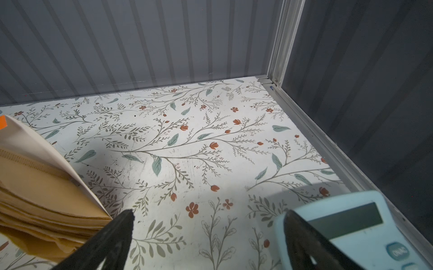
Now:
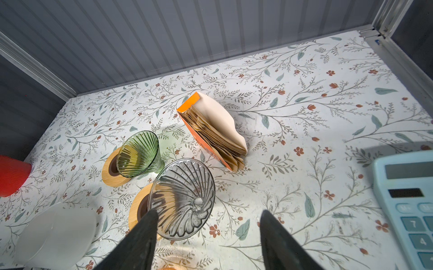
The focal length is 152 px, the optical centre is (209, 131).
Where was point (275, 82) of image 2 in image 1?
[179, 116]
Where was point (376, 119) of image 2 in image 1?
[276, 159]
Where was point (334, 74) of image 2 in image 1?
[237, 111]
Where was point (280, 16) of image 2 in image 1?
[188, 53]
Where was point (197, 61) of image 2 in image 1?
[96, 89]
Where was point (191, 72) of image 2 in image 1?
[80, 100]
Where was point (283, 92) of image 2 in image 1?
[186, 127]
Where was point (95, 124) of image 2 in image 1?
out of view
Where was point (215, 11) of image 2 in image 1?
[112, 33]
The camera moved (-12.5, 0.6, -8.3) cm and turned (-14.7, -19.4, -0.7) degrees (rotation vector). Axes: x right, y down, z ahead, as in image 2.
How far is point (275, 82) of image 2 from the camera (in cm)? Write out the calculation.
Same point in image 1: (179, 116)
Lens distortion: small
Without the rotation = (179, 116) rotated by (14.7, 19.4, 0.7) degrees = (232, 75)
Disparity in x = 232 - 275 = -43 px
Pixels from centre = 232 - 209 = 23 px
Depth = (focal length * move right - pixels from centre * move ahead) / disparity = (152 * (-12.5) - 23 * (-8.3)) / (-43) = (-1900 - (-190.9)) / (-43) = -1709.1 / (-43) = 39.7 cm
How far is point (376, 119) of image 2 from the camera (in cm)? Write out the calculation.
Same point in image 1: (276, 159)
Lens distortion: small
Without the rotation = (276, 159) rotated by (14.7, 19.4, 0.7) degrees = (349, 123)
Disparity in x = 349 - 376 = -27 px
Pixels from centre = 349 - 209 = 140 px
Depth = (focal length * move right - pixels from centre * move ahead) / disparity = (152 * (-12.5) - 140 * (-8.3)) / (-27) = (-1900 - (-1162)) / (-27) = -738 / (-27) = 27.3 cm
